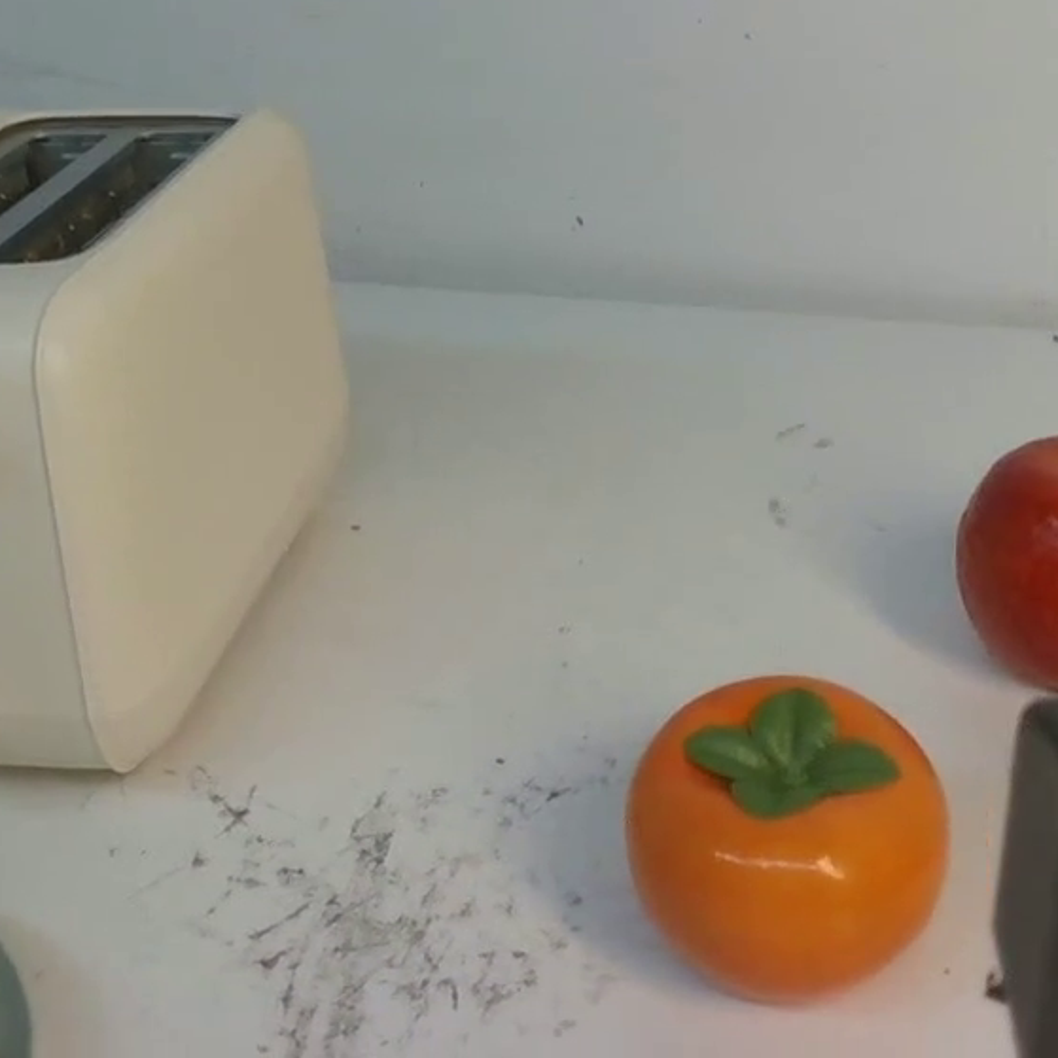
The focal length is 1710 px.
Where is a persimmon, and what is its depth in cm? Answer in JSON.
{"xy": [784, 786], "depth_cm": 43.5}
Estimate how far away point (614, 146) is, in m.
0.841
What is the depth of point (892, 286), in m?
0.820
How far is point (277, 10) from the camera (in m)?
0.875
